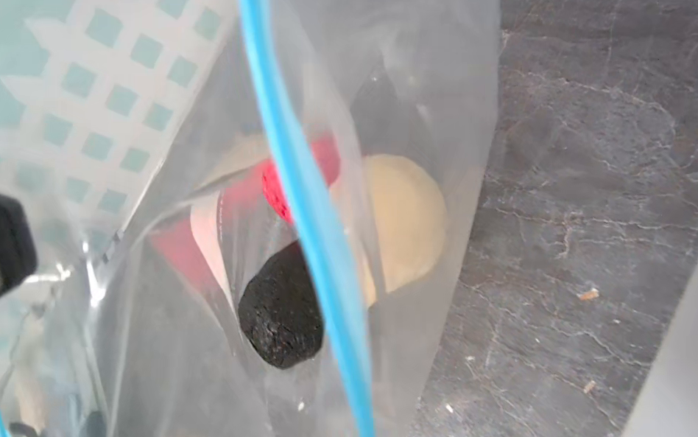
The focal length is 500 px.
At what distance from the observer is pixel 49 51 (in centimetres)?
45.6

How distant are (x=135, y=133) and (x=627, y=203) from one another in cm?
46.9

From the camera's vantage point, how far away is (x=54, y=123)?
1.569 feet

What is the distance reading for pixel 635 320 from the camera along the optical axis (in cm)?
24.1

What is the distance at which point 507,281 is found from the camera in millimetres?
277

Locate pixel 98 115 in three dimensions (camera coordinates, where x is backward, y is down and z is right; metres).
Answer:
(-0.502, -0.103, -0.271)

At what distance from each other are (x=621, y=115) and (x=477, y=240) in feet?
0.297

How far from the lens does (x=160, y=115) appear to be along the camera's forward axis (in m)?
0.535

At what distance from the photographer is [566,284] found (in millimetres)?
260

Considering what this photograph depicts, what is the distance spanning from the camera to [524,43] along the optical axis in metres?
0.302

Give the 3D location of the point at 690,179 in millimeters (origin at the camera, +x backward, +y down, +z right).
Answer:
(-241, -16, 150)

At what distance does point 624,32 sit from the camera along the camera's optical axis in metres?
0.271

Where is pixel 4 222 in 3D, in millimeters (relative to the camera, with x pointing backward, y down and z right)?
(-85, 1, -64)

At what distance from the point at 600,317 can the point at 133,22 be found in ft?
1.576

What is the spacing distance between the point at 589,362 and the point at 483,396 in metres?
0.054

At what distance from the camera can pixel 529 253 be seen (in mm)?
273

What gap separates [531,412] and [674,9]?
19.6 cm
